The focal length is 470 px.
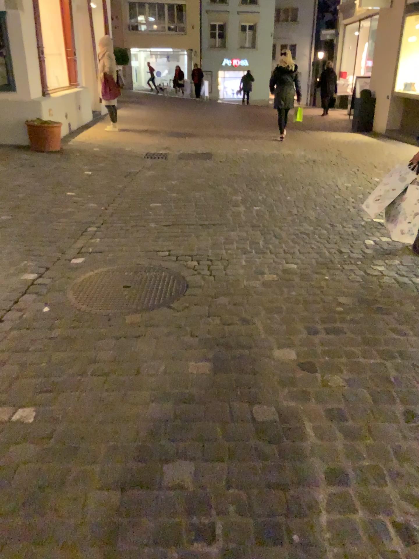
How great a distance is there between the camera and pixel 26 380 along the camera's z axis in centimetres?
203

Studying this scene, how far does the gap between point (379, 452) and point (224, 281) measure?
1503 millimetres

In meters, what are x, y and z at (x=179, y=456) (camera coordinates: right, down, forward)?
(-0.10, 0.64, 1.62)

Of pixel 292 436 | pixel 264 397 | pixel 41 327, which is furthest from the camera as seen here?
pixel 41 327

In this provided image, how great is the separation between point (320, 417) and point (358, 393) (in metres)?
0.23

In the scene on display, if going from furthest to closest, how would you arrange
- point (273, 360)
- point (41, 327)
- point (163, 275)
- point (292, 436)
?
point (163, 275) > point (41, 327) > point (273, 360) > point (292, 436)

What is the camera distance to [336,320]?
2.48 m

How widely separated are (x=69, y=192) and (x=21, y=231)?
4.00 ft

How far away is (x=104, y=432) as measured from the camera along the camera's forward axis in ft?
5.68

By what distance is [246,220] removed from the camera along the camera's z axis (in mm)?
4133

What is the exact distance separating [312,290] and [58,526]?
1900mm

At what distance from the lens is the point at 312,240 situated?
12.0 ft

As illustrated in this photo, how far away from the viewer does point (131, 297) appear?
2756 millimetres

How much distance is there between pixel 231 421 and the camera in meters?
1.79

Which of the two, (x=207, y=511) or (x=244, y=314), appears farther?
(x=244, y=314)

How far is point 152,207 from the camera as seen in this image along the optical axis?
4496mm

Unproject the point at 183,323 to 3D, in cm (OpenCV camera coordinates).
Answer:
(-13, 26, 248)

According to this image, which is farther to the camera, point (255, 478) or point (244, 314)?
point (244, 314)

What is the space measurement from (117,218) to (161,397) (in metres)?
2.54

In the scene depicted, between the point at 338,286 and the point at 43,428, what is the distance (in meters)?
1.88

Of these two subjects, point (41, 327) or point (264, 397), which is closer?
point (264, 397)

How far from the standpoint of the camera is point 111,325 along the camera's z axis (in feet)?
8.06

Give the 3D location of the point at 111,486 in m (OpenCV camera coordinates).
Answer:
(-0.31, 0.69, 1.51)
